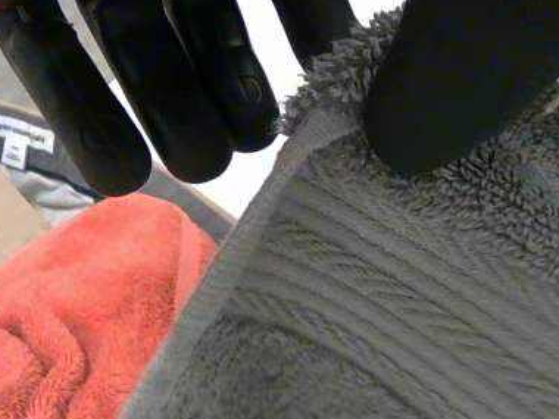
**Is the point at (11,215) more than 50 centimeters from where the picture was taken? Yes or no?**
no

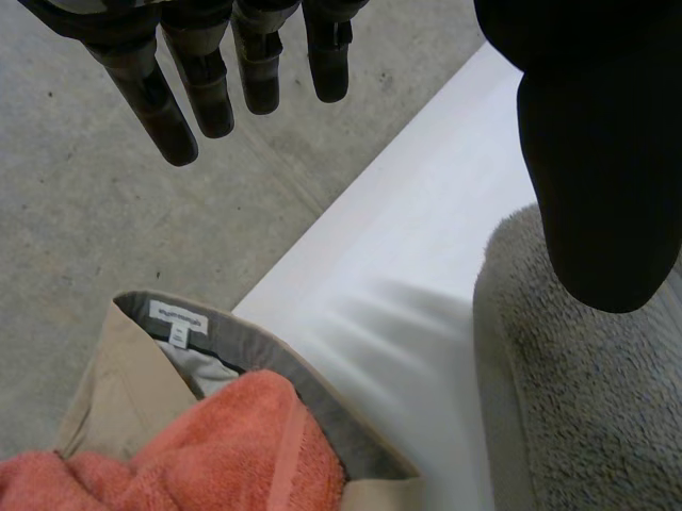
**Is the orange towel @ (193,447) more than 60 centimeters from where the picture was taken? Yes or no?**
no

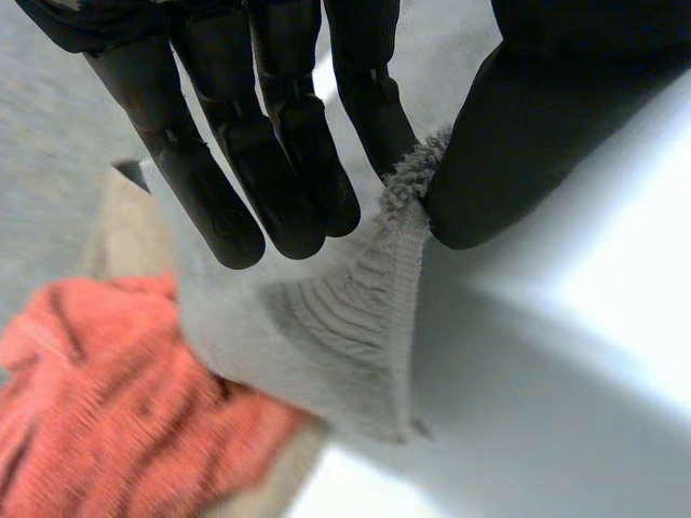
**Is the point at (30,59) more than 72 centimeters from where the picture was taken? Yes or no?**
no

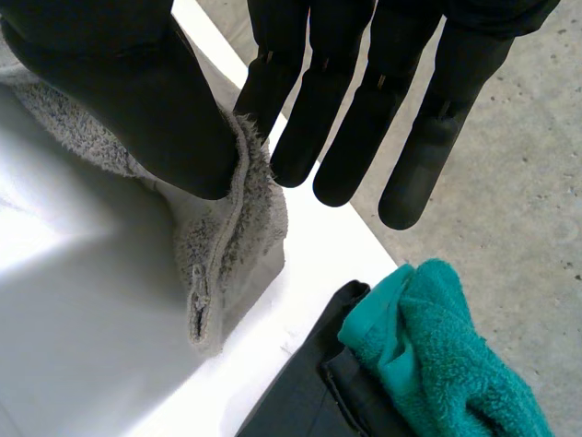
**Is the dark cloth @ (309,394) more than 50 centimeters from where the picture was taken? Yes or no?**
no

